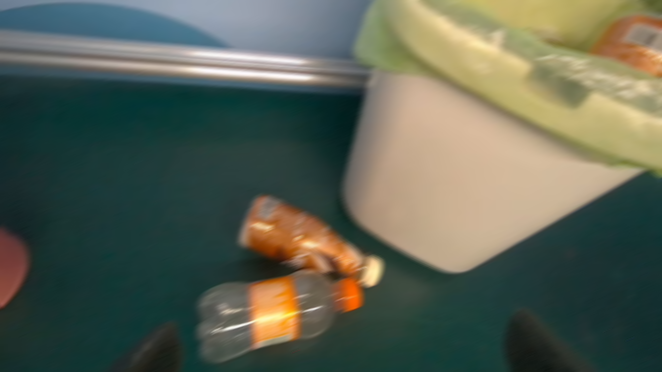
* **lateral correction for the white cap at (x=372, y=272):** Right.
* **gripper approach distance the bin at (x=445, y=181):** 17.9 cm.
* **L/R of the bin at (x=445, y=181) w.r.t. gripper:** Right.
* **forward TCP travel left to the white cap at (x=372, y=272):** 19.9 cm.
